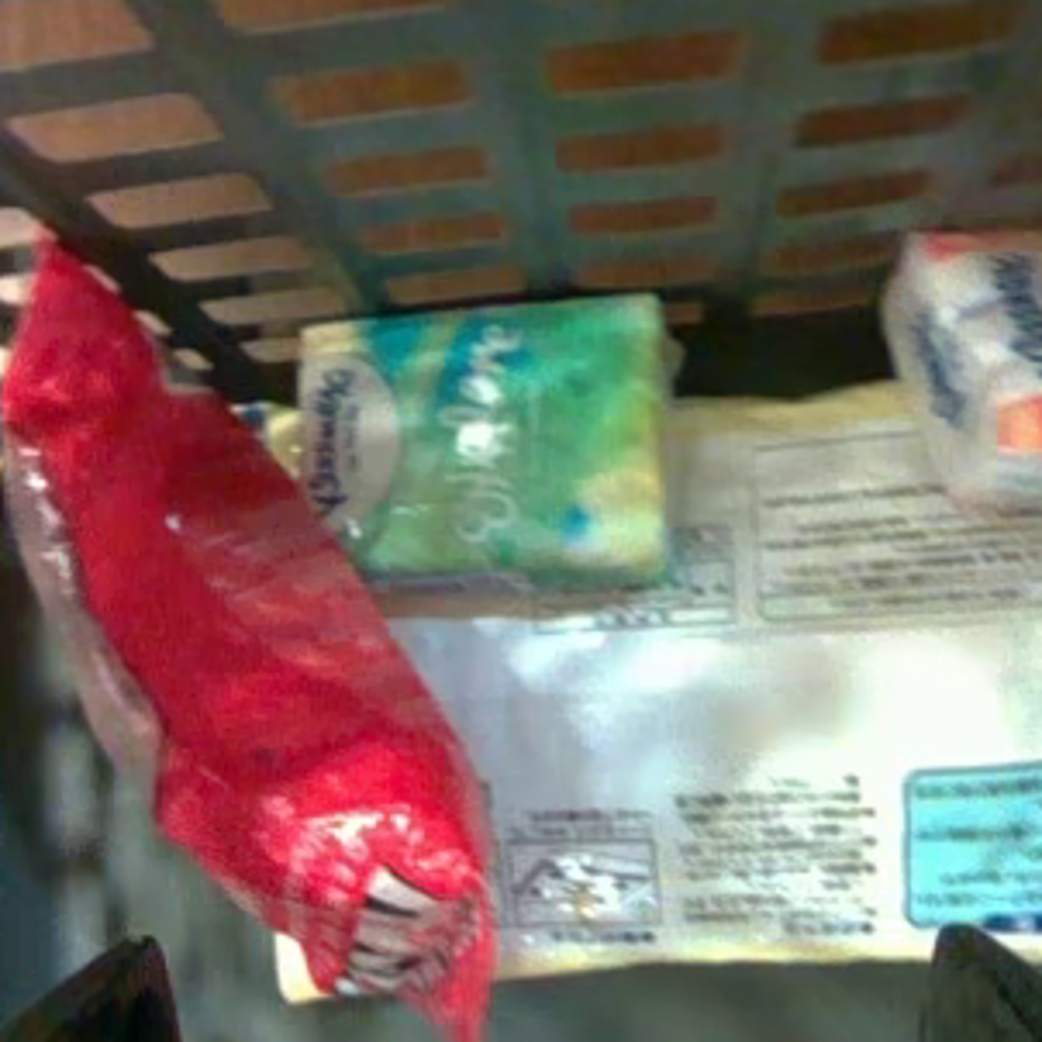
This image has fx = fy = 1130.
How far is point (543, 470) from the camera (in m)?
0.206
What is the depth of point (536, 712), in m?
0.230
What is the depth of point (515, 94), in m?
0.155
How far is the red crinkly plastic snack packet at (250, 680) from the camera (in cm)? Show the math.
Actual size: about 4.6 cm
Endpoints: (124, 765), (370, 600)
Apparent size = sqrt((370 - 124)^2 + (765 - 600)^2) = 296 px
Depth = focal length * actual size / apparent size = 1130 * 4.6 / 296 = 17.6 cm
